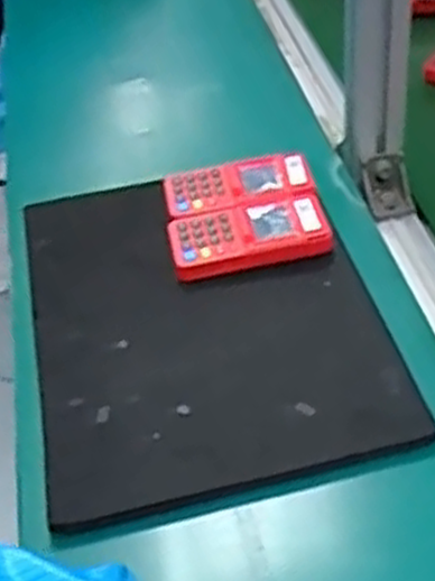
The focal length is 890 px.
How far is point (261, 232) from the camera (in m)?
0.688
